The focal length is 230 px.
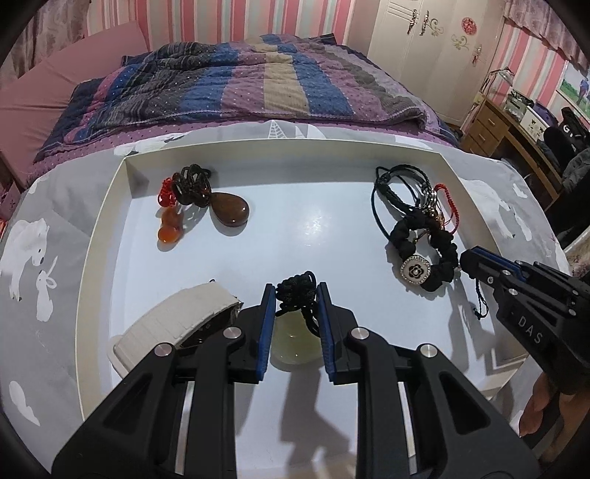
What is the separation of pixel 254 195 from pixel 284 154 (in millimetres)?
45

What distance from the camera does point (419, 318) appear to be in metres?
0.143

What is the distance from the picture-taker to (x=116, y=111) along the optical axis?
0.655m

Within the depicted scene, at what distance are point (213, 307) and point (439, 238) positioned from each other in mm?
179

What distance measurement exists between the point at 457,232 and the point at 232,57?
1355mm

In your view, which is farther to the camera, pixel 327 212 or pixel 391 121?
pixel 391 121

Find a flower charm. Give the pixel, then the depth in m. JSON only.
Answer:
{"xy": [416, 270], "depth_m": 0.150}

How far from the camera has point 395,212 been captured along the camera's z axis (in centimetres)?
19.3

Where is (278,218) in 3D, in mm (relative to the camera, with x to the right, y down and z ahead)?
(-12, -13, 175)

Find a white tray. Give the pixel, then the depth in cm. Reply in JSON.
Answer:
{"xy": [99, 236], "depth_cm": 11.8}

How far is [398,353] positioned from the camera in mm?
66

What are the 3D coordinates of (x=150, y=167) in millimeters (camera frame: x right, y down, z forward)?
(-127, -60, 166)

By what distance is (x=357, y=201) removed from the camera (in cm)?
19.5

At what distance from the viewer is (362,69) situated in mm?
1123

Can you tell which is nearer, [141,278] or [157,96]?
[141,278]

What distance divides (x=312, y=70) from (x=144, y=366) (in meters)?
1.304

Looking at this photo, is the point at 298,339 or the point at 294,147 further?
the point at 294,147

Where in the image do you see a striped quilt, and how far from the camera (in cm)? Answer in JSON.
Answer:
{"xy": [239, 81], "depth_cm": 81.4}

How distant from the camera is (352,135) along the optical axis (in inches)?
10.01

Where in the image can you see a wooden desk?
(516, 125)

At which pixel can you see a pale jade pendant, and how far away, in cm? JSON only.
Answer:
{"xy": [293, 341], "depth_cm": 12.5}

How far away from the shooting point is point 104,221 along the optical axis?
0.126 meters
